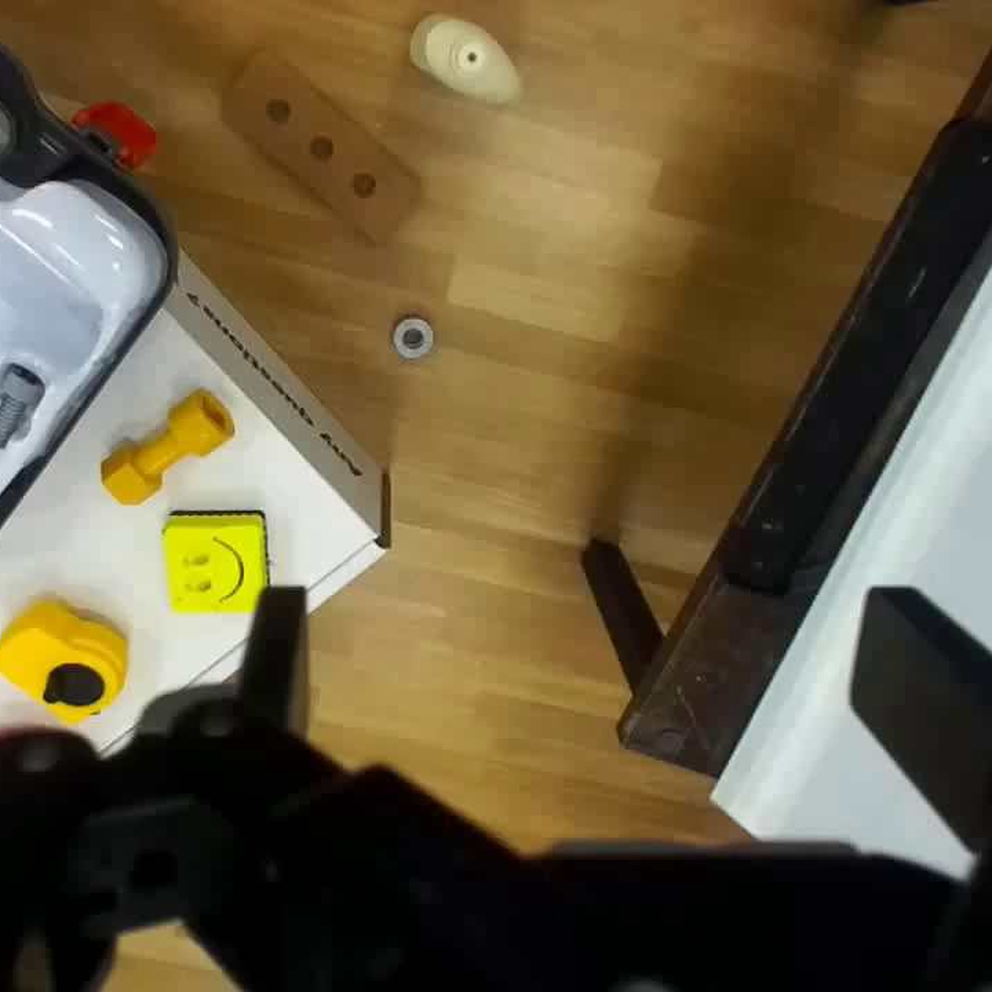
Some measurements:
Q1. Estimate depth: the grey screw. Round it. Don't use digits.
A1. Forty-eight centimetres

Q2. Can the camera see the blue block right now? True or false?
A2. False

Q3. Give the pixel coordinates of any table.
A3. (562, 194)

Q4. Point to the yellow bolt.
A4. (168, 447)

